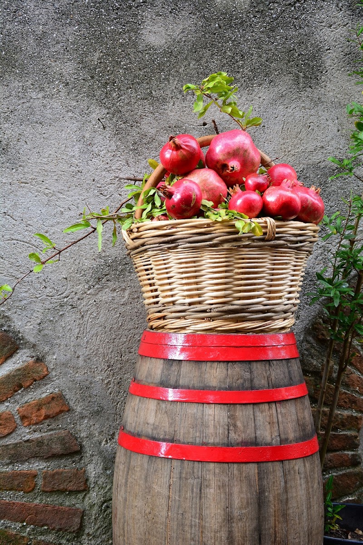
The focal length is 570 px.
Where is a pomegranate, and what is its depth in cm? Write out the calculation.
Pixel: (233, 156)
Edges: (223, 132), (242, 182)
Span in the image = √((242 - 223)² + (182 - 132)²) = 53 px
Real span ≈ 12.3 cm
Depth = focal length · real span / span in the image = 570 · 12.3 / 53 = 132.3 cm
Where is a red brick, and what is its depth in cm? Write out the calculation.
Pixel: (42, 408)
Edges: (20, 417), (65, 401)
Span in the image = √((65 - 20)² + (417 - 401)²) = 48 px
Real span ≈ 13.2 cm
Depth = focal length · real span / span in the image = 570 · 13.2 / 48 = 156.8 cm
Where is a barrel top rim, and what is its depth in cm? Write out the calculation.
Pixel: (218, 339)
Edges: (141, 338), (295, 340)
Span in the image = √((295 - 141)² + (340 - 338)²) = 154 px
Real span ≈ 33.0 cm
Depth = focal length · real span / span in the image = 570 · 33.0 / 154 = 122.1 cm
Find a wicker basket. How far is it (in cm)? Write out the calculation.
Pixel: (218, 272)
Edges: (134, 264), (302, 277)
Span in the image = √((302 - 134)² + (277 - 264)²) = 169 px
Real span ≈ 36.1 cm
Depth = focal length · real span / span in the image = 570 · 36.1 / 169 = 121.8 cm
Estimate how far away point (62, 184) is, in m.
1.688
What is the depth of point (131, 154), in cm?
173.3
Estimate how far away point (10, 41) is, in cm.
168.3
